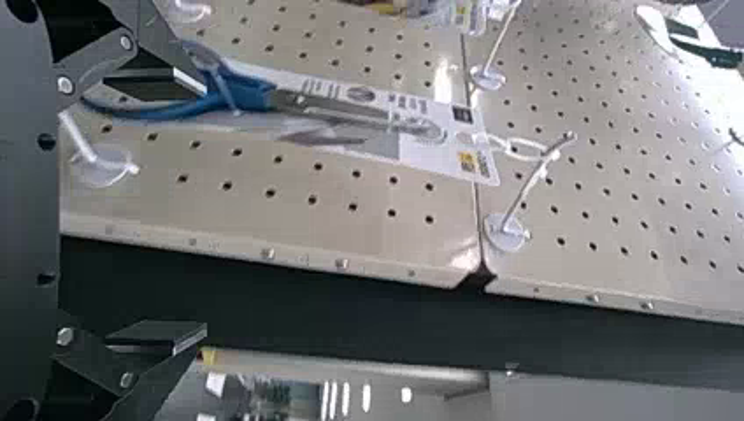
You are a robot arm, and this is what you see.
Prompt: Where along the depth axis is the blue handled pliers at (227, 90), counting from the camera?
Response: 18.5 cm

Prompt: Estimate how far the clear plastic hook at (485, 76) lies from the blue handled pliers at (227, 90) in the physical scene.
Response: 27.1 cm

